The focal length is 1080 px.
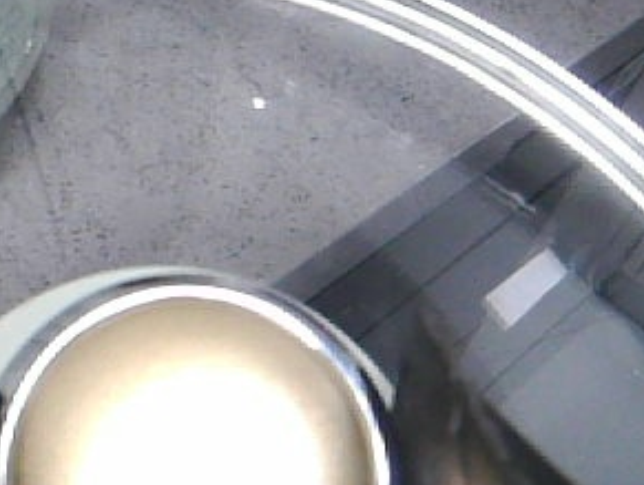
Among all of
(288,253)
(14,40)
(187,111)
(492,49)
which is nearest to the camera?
(492,49)

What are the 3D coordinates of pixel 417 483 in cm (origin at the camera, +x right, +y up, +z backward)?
(0.9, -2.3, -10.6)

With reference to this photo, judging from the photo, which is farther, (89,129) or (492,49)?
(89,129)

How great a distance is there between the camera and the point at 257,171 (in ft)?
1.365

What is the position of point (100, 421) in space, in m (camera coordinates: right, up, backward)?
(-0.021, -0.017, -0.105)

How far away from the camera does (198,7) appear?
1.523 feet

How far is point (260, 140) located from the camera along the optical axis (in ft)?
1.396

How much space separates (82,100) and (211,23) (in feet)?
0.242

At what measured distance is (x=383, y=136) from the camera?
443 mm

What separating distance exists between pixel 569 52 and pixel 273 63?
5.42 inches

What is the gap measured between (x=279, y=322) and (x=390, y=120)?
0.342 m

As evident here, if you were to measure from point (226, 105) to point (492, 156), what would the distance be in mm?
117

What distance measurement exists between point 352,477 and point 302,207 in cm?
30.6

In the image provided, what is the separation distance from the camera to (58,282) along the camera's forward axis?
365 mm

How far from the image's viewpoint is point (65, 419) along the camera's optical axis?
0.104m

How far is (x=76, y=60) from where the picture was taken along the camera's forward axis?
1.411 ft

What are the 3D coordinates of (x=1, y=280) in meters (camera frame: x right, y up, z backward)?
(-0.108, -0.013, -0.360)

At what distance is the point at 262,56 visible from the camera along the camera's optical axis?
17.92 inches

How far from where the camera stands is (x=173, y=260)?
1.251ft

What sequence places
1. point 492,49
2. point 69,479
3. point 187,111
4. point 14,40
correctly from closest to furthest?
point 69,479, point 492,49, point 14,40, point 187,111

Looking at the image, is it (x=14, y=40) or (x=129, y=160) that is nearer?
(x=14, y=40)

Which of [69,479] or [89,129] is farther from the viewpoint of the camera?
[89,129]
